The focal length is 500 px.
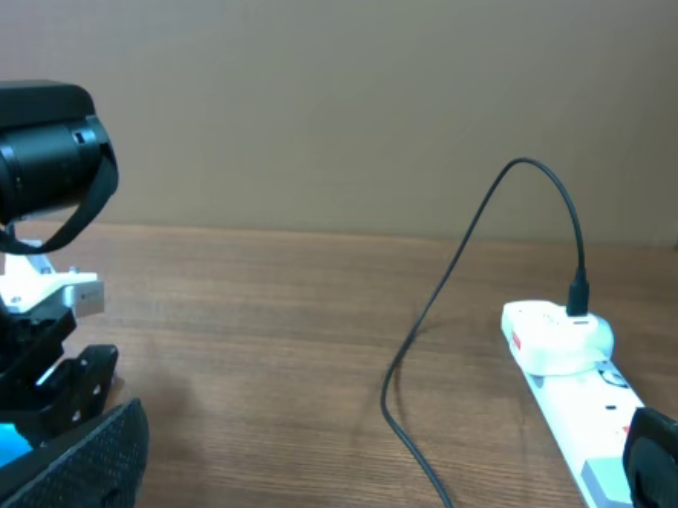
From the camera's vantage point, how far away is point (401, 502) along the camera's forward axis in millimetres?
291

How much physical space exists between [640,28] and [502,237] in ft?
0.914

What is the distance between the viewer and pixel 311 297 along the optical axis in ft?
1.670

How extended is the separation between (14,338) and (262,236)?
383 millimetres

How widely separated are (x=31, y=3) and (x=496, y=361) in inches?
25.42

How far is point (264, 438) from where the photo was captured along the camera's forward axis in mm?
344

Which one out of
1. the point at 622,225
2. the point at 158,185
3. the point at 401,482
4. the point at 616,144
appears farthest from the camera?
the point at 158,185

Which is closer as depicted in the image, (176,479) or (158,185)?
(176,479)

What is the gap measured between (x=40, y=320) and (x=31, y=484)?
0.266 m

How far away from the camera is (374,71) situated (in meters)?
0.564

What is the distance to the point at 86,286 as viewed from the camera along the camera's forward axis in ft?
1.202

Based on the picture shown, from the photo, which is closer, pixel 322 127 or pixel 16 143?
pixel 16 143

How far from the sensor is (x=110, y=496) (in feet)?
0.289

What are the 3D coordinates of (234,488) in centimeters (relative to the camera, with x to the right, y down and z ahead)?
(-6.2, 14.2, 30.8)

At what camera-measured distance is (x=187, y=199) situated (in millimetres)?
679

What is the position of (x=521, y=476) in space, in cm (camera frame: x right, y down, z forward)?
(11.4, 13.9, 30.1)

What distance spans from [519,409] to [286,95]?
1.418ft

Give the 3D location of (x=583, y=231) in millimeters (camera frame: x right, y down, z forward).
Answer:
(313, -28, 605)

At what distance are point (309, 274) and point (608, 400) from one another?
0.325 m

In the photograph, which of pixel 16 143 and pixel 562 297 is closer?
pixel 16 143

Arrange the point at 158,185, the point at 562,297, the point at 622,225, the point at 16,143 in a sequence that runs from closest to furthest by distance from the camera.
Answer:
the point at 16,143
the point at 562,297
the point at 622,225
the point at 158,185

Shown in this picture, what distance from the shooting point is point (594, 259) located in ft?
1.858

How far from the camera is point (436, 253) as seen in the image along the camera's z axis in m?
0.592
